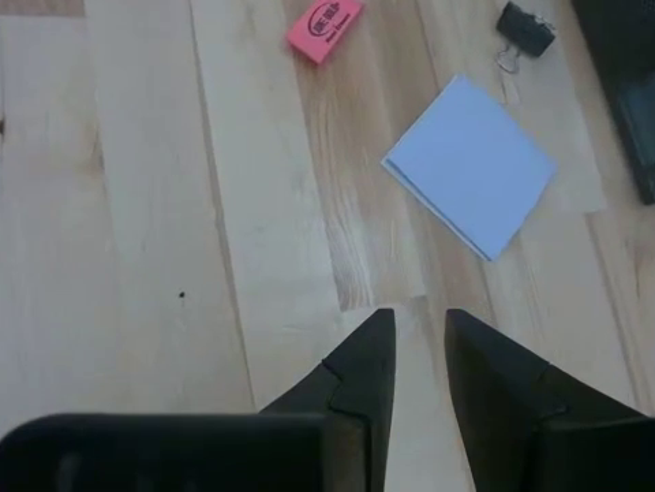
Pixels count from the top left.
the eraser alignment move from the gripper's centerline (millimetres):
left 42 and up 77
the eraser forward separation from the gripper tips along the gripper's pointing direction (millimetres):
145
